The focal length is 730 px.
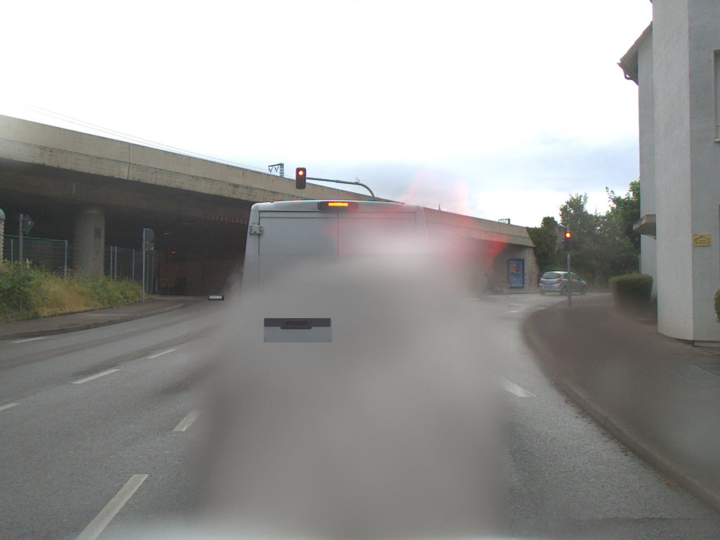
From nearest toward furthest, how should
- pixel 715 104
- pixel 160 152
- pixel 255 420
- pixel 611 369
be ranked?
pixel 255 420
pixel 611 369
pixel 715 104
pixel 160 152

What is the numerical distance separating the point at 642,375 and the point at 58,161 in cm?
2944

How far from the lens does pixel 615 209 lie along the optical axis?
118ft

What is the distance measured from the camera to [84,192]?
3652cm

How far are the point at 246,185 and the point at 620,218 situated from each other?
2038 centimetres

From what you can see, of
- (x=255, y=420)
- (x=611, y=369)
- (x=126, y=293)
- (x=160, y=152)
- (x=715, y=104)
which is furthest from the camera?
(x=160, y=152)

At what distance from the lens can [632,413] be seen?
7.40 metres

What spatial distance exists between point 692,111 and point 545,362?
18.2 feet

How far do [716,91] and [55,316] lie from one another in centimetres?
1885

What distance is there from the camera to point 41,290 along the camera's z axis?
76.1 ft

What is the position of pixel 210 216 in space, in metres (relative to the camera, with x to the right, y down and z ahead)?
(-8.92, -3.03, 43.17)

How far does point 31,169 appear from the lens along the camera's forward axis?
1314 inches

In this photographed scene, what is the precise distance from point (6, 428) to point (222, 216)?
3746cm

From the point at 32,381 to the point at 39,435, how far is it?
12.7ft

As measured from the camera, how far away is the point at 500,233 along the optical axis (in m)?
67.8

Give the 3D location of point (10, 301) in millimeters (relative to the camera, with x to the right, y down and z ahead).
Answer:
(-9836, 839, 20345)

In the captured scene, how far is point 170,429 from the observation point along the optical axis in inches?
280

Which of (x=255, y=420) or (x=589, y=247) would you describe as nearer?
(x=255, y=420)

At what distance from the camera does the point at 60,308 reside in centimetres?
2327

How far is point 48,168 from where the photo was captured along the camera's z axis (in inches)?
1313

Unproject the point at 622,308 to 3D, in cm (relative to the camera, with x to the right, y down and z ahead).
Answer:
(819, 114, 2279)

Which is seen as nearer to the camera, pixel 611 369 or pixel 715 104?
pixel 611 369

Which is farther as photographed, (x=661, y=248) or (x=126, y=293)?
(x=126, y=293)
